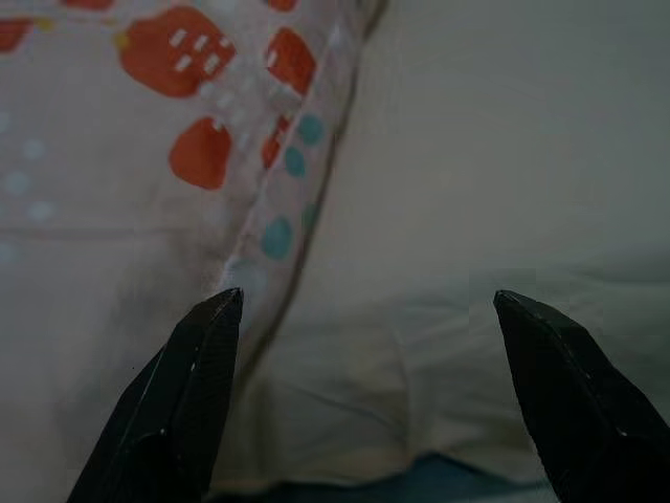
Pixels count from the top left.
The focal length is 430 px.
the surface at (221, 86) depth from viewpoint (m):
0.179
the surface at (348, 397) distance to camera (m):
0.227
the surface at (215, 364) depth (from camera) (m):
0.090
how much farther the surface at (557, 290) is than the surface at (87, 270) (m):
0.083
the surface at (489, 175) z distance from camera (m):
0.249
